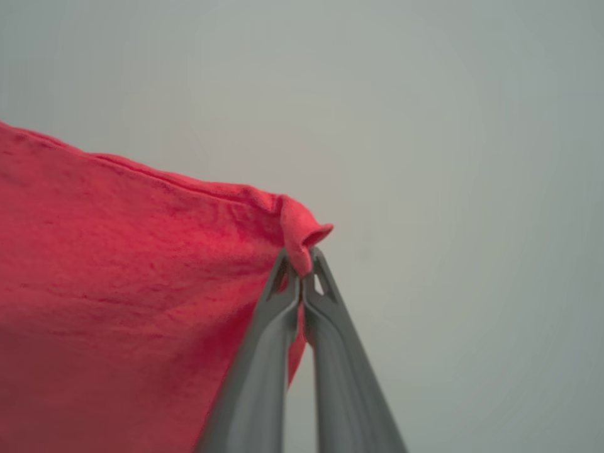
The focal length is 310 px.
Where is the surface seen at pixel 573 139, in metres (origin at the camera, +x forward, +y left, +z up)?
(0.374, -0.328, 0.105)

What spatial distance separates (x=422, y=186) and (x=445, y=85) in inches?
5.00

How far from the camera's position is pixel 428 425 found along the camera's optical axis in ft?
1.445

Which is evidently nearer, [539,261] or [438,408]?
[539,261]

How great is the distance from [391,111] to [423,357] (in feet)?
1.102

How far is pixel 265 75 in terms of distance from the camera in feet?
1.325

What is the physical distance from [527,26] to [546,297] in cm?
33.1

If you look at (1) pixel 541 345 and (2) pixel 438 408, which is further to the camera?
(2) pixel 438 408

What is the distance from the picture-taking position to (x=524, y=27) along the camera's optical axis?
1.233 feet

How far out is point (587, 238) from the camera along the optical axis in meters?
0.357

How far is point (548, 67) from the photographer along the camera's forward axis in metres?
0.377

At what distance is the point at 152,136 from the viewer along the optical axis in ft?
1.450

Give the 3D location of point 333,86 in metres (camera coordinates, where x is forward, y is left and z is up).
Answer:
(0.399, -0.039, 0.181)

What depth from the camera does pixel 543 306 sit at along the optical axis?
1.243ft

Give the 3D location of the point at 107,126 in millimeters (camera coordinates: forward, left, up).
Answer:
(443, 290, 149)

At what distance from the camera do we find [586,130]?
37.3 cm

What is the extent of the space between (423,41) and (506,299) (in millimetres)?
338

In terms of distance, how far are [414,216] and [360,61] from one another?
21.0 centimetres

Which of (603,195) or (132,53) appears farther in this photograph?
(132,53)

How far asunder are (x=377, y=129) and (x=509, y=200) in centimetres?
18.0

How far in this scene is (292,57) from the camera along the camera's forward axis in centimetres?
39.5
